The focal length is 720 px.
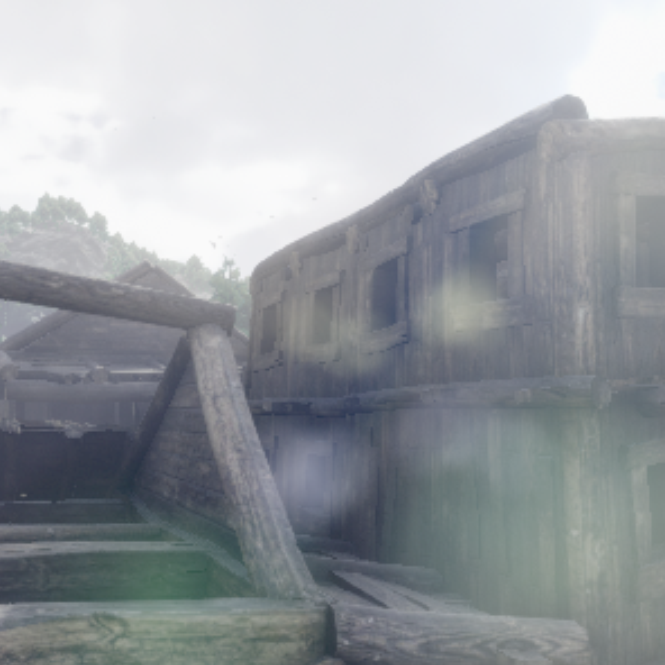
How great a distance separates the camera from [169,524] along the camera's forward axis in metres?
8.91

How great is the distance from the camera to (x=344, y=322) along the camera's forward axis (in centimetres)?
1134

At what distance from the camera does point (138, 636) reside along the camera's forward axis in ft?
14.6

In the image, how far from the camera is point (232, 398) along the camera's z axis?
778 cm

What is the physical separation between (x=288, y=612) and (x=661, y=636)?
14.2 feet

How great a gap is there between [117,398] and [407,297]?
1289 cm

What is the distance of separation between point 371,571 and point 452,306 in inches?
129

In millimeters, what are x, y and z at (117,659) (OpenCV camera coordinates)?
(-1291, 2005, 4387)

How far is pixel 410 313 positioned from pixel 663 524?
4131 mm

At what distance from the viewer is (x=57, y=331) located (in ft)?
73.1

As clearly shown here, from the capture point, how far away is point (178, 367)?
9759mm

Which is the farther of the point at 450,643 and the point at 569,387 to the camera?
the point at 569,387

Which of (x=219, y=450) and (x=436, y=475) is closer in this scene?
(x=219, y=450)

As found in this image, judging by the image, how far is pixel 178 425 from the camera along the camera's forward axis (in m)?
9.56

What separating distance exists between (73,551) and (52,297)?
3.44m

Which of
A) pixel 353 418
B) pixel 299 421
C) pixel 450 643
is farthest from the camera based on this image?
pixel 299 421

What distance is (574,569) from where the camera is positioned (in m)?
6.50

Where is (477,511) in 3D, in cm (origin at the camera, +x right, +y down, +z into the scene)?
(165, 202, 783)

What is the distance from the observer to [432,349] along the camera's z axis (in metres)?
9.00

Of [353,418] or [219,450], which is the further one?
[353,418]

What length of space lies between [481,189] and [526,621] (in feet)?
16.0

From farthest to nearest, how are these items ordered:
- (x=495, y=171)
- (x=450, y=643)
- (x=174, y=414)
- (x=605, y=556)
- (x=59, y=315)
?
1. (x=59, y=315)
2. (x=174, y=414)
3. (x=495, y=171)
4. (x=605, y=556)
5. (x=450, y=643)

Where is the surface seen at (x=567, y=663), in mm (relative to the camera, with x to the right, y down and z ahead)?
(1949, 2745, 5610)
